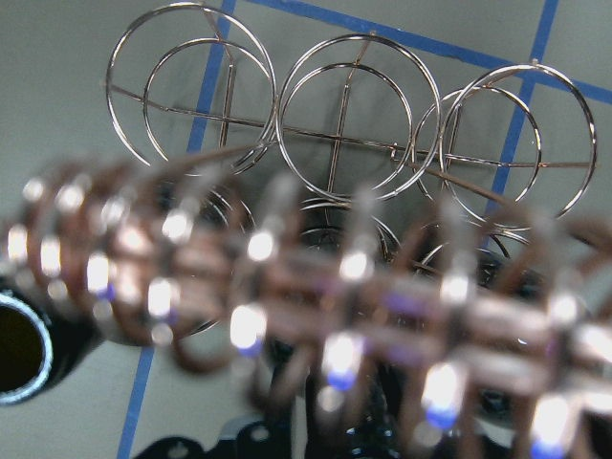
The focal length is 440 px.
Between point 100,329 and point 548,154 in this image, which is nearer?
point 100,329

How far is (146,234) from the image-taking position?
0.123m

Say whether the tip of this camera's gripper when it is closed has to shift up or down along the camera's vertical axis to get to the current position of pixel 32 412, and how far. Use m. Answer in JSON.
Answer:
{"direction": "down", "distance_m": 0.092}

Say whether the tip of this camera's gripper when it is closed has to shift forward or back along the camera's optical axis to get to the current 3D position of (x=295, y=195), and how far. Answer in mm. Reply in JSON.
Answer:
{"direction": "forward", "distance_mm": 182}

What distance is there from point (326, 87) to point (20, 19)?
23.3 centimetres

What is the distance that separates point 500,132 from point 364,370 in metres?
0.283

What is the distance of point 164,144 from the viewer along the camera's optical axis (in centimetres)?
33.8

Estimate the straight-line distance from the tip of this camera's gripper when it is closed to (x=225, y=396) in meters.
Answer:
0.232

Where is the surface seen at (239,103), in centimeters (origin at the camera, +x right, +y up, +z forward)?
(-5.5, 9.3, 33.6)

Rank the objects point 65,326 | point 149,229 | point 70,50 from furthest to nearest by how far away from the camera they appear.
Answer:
point 70,50, point 149,229, point 65,326

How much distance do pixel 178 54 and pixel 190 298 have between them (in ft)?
0.829

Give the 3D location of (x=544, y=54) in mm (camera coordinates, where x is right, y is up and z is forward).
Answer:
(180, 133, 339)

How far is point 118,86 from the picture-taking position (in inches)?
13.07

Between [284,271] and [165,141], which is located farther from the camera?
[165,141]

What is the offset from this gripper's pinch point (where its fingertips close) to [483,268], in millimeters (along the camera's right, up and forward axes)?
(94, 35, 110)

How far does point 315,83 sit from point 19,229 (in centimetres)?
25.3

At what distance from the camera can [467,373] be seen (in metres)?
0.117

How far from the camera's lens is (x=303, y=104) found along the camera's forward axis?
13.26 inches

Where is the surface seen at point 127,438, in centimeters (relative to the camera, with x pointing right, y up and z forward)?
(-15.2, -17.5, 36.4)

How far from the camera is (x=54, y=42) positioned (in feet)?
1.076

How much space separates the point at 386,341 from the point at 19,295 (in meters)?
0.090

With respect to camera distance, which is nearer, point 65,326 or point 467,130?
point 65,326

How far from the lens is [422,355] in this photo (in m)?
0.122

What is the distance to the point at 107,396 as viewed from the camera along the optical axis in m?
0.359

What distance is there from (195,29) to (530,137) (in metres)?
0.269

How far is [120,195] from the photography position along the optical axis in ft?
0.350

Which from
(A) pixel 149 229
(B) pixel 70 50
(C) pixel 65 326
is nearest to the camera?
(C) pixel 65 326
